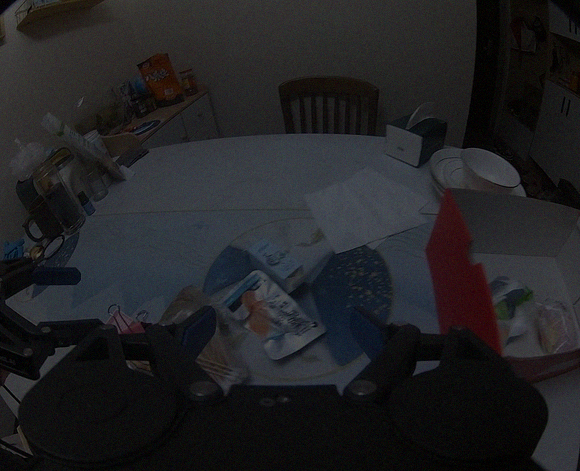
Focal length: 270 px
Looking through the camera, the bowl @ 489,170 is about 36.1 cm away.
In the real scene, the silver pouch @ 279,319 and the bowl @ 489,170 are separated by 43.1 cm, point to point.
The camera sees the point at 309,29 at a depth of 87.7 cm.
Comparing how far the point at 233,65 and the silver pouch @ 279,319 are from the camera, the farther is the point at 233,65.
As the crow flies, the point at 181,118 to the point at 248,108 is 38.2 cm.
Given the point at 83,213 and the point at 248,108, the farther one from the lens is the point at 248,108.
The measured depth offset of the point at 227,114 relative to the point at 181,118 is 28.5 cm.
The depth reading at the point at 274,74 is 106.4 cm.
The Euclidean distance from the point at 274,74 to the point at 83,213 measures 99.8 cm.
